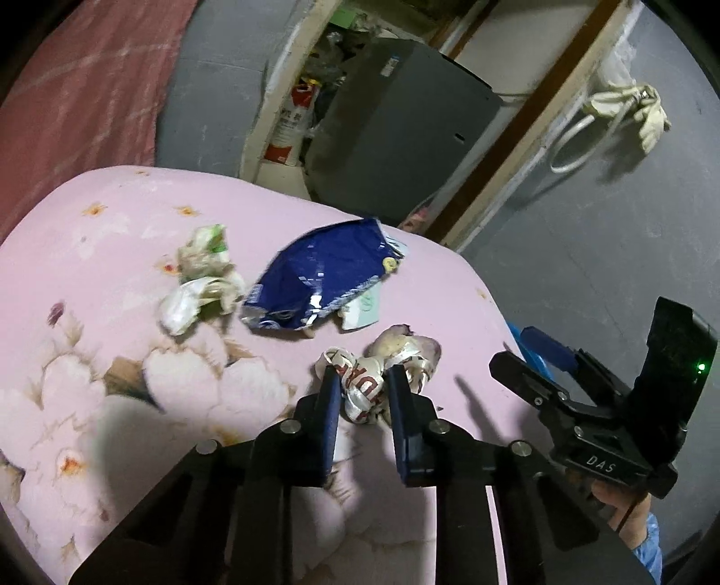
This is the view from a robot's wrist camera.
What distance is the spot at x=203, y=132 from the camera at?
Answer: 42.5 centimeters
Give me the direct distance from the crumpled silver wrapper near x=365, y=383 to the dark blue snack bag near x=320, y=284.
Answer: 5.6 centimeters
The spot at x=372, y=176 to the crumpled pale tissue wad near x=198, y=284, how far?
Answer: 106.5 centimeters
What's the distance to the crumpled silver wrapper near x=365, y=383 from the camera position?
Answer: 11.2 centimeters
